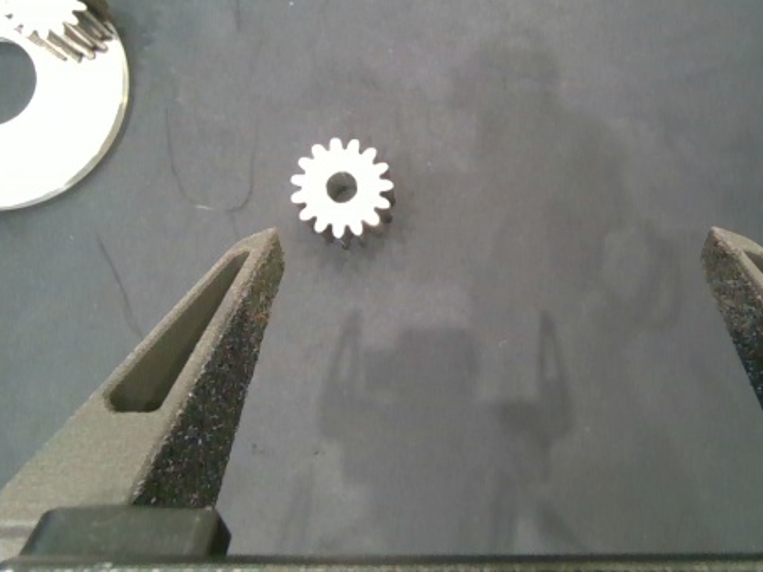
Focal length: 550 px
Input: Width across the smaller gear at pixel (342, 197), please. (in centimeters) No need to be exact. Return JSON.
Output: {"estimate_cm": 5}
